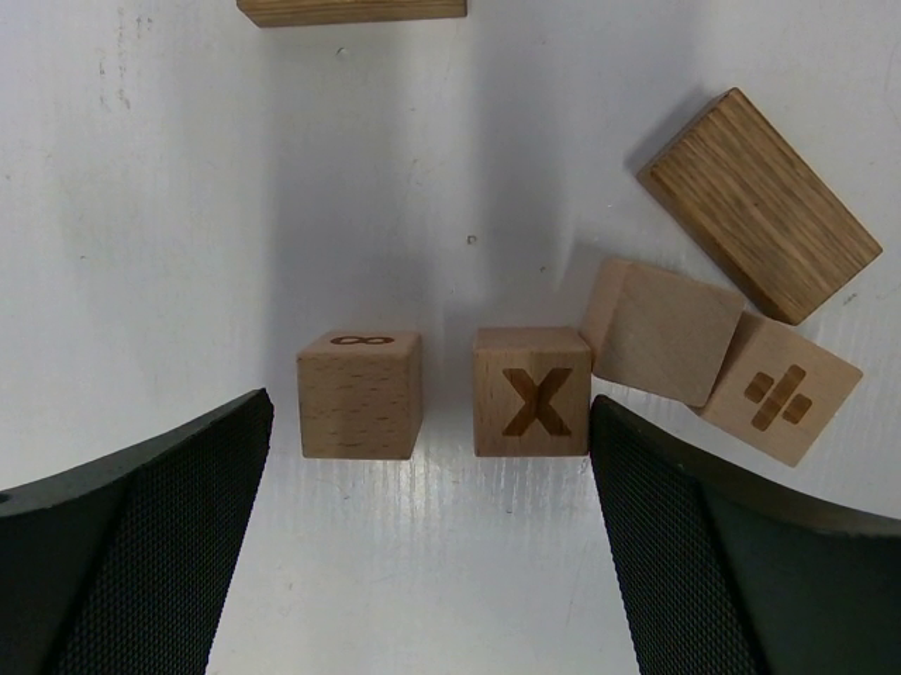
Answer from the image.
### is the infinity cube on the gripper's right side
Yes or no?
No

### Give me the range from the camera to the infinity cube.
It's roughly 14.3 cm from the lens.

